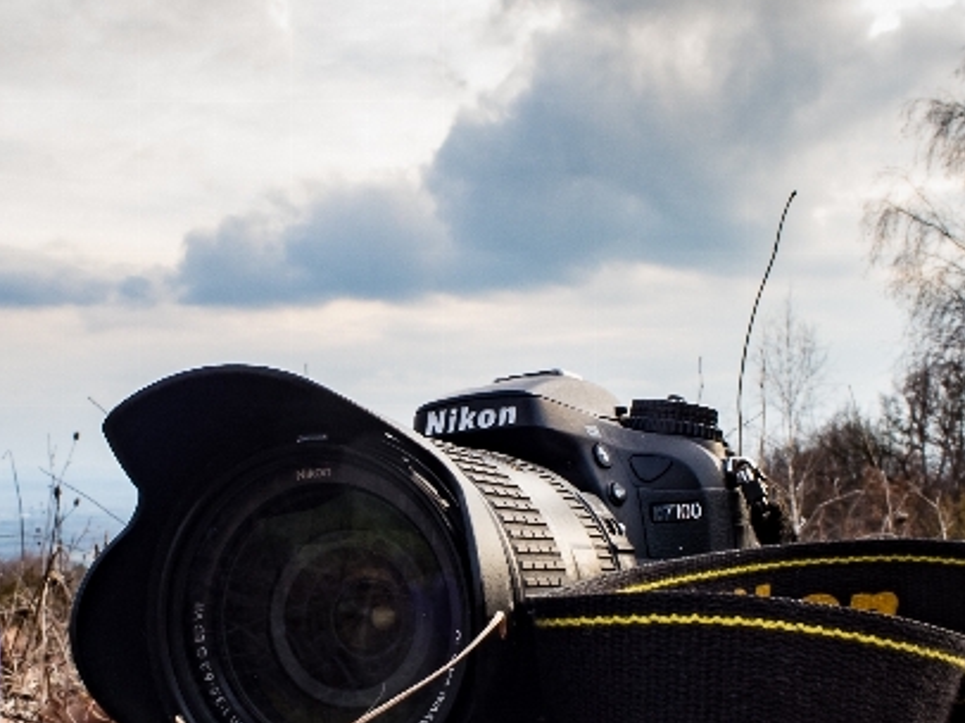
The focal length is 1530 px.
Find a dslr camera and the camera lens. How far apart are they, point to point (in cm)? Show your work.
Dslr camera: at (371, 581), depth ≈ 37.9 cm
Camera lens: at (317, 600), depth ≈ 39.0 cm
Offset in the image plane ≈ 1.5 cm
Depth offset = 39.0 − 37.9 = 1.1 cm
Straight-line distance = √(offset in the image plane² + depth offset²) = √(1.5² + 1.1²) = 1.9 cm
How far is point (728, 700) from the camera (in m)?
0.365
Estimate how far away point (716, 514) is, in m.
0.470
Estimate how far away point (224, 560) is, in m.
0.400
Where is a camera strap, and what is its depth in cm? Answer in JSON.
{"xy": [849, 674], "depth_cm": 36.2}
